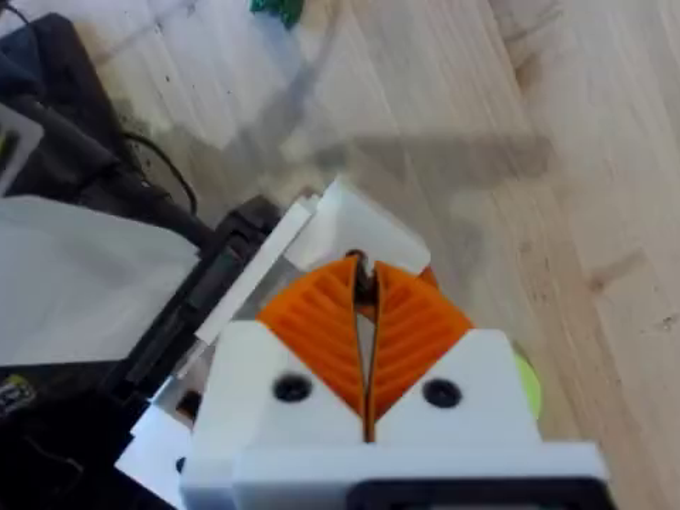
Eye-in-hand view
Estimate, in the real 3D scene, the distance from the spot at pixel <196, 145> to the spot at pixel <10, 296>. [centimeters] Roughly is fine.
about 26 centimeters
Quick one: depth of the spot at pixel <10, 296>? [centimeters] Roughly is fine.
about 16 centimeters
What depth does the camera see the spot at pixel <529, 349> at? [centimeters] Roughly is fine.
about 41 centimeters
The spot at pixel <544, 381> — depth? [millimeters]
about 419 millimeters
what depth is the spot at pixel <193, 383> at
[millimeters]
about 261 millimeters
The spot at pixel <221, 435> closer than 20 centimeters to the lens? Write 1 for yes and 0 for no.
1
